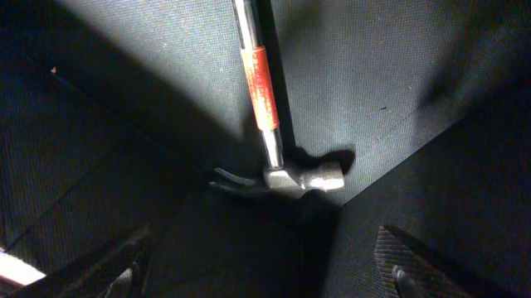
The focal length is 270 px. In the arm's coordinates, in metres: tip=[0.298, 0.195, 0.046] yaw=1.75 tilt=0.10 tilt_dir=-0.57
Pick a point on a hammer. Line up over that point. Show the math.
Hammer: pixel (290, 181)
Spot straight below the gripper: (270, 170)
Offset right in the image ~ 0.011 m
Offset up in the image ~ -0.007 m
Image right, in the arm's axes = (cos(yaw), sin(yaw)) = (cos(1.75), sin(1.75)) = (-0.178, 0.984)
Image up, in the arm's axes = (-sin(yaw), cos(yaw)) = (-0.984, -0.178)
Move = offset right * image right + offset up * image up = 0.011 * (-0.178, 0.984) + (-0.007) * (-0.984, -0.178) = (0.005, 0.012) m
Goal = tip + move = (0.298, 0.195) + (0.005, 0.012) = (0.303, 0.207) m
Length of the move = sqrt(0.005**2 + 0.012**2) = 0.013 m
Already lined up (within 0.02 m)? 0.013 < 0.02, so yes
